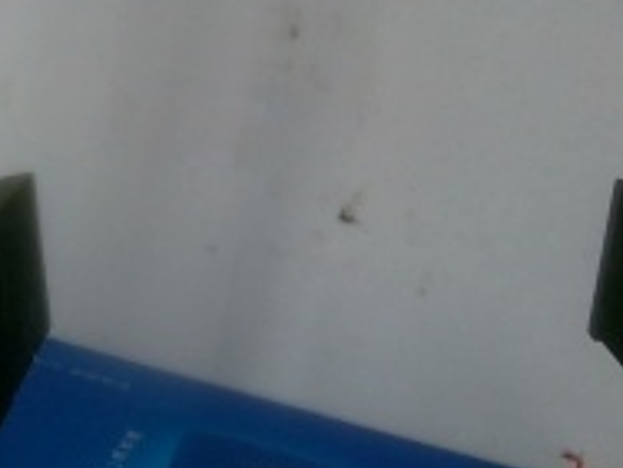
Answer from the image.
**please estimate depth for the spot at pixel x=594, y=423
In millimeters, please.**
302 millimeters

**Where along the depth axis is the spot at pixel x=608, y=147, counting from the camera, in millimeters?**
280 millimeters

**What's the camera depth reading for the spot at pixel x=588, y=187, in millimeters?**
284 millimeters

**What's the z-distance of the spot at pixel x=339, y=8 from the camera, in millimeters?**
276 millimeters

